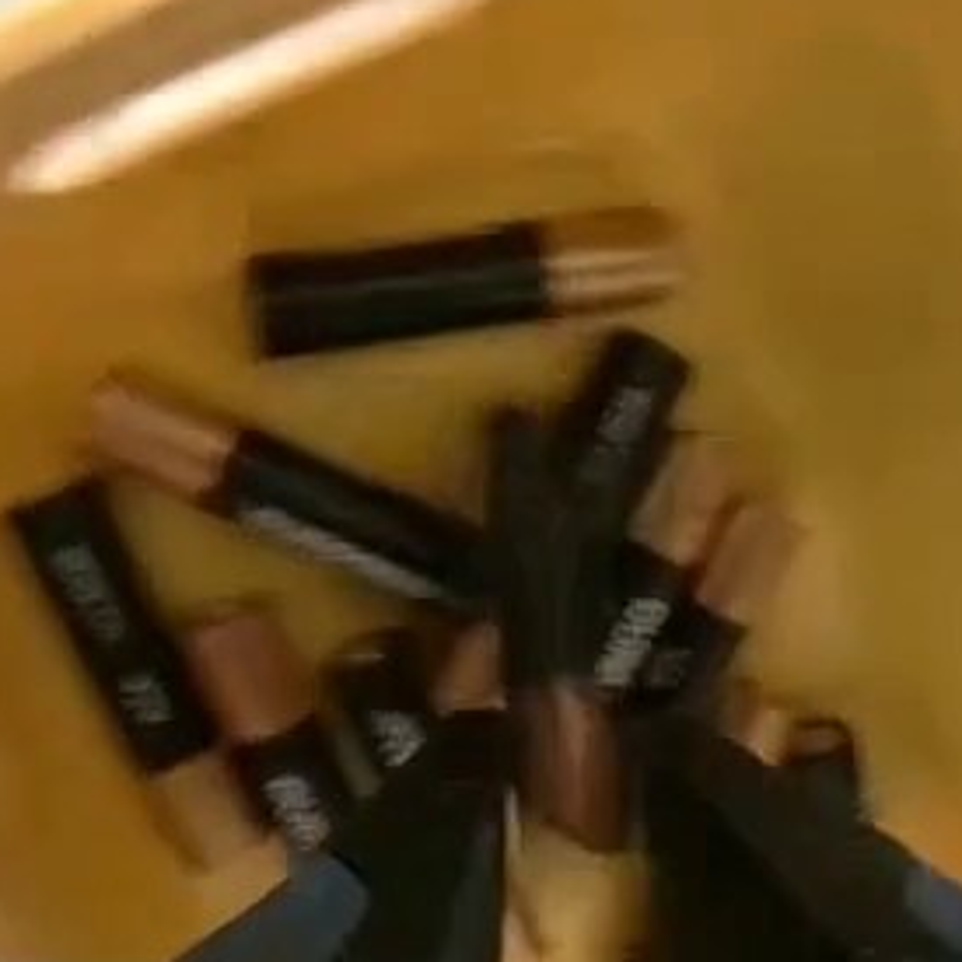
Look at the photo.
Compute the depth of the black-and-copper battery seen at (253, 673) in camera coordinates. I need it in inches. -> About 4.5 inches from the camera.
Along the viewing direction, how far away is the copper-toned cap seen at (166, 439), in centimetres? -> I'd say 10.8 centimetres.
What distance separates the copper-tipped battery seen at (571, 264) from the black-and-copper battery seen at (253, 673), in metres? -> Estimated: 0.052 metres.
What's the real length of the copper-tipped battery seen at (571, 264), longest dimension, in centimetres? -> I make the copper-tipped battery seen at (571, 264) about 4.2 centimetres.
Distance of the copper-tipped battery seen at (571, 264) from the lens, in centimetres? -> About 11.2 centimetres from the camera.
